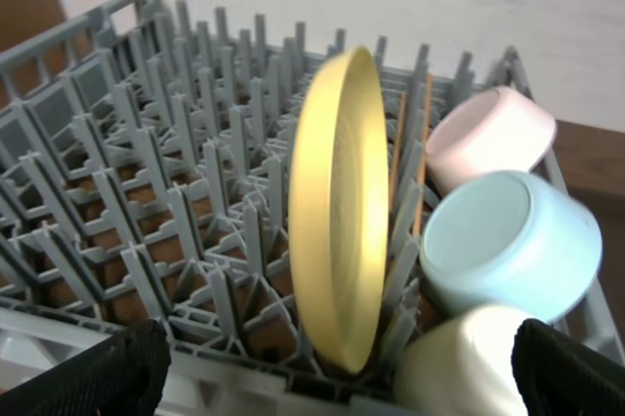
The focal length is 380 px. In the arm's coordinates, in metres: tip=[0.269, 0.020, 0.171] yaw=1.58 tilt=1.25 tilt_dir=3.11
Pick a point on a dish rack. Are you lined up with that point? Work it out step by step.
Dish rack: pixel (127, 161)
Where the gripper would land, going straight down: below the image
Error right in the image ≈ -0.194 m
Error up in the image ≈ 0.262 m
Image right, in the arm's axes = (cos(yaw), sin(yaw)) = (cos(1.58), sin(1.58)) = (-0.009, 1.000)
Image up, in the arm's axes = (-sin(yaw), cos(yaw)) = (-1.000, -0.009)
Move = error right * image right + error up * image up = -0.194 * (-0.009, 1.000) + 0.262 * (-1.000, -0.009) = (-0.260, -0.196) m
Goal = tip + move = (0.269, 0.020) + (-0.260, -0.196) = (0.009, -0.176) m
Distance to move = sqrt((-0.260)^2 + (-0.196)^2) = 0.326 m
Lined up (within 0.02 m)? 0.326 >= 0.02, so no
